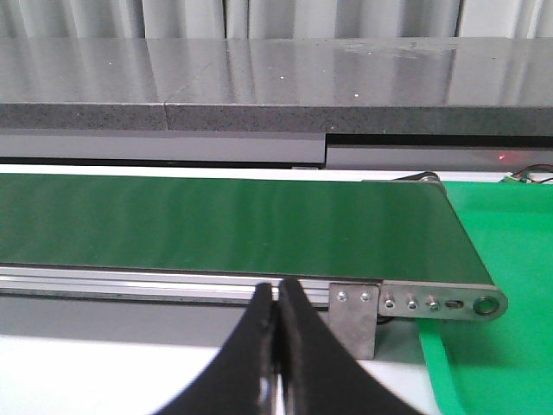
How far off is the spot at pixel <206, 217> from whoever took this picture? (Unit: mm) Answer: Roughly 370 mm
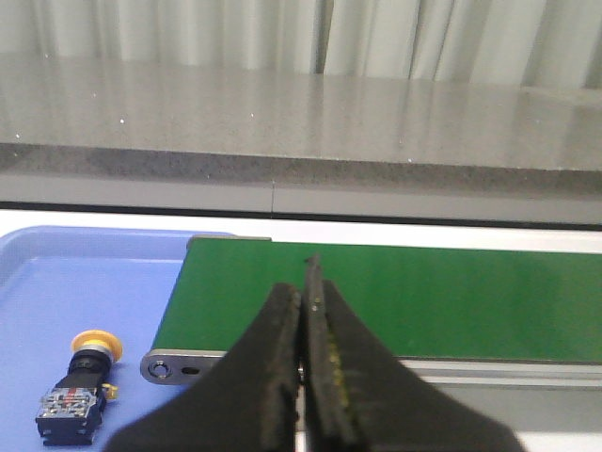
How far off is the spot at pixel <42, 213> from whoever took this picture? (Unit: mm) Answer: Roughly 598 mm
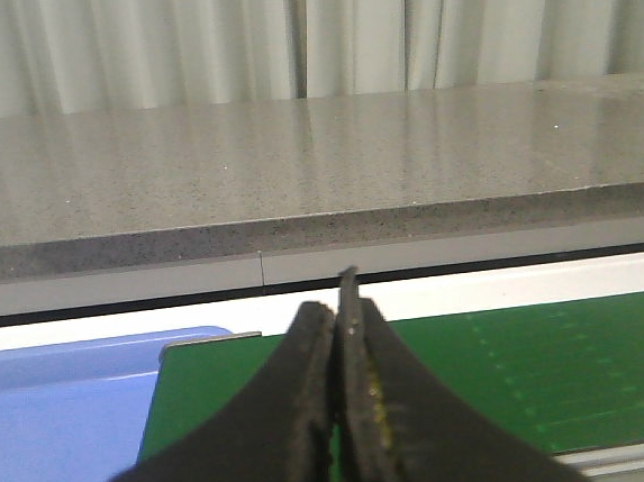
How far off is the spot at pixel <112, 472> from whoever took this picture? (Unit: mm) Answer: Roughly 421 mm
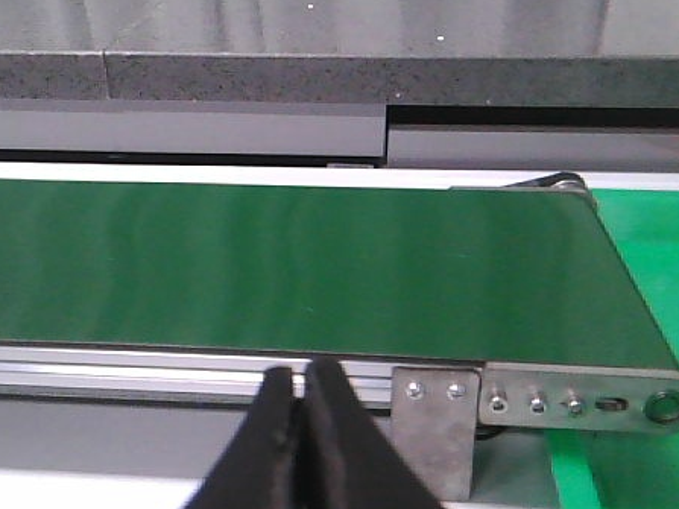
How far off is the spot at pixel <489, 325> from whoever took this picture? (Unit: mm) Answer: Roughly 320 mm
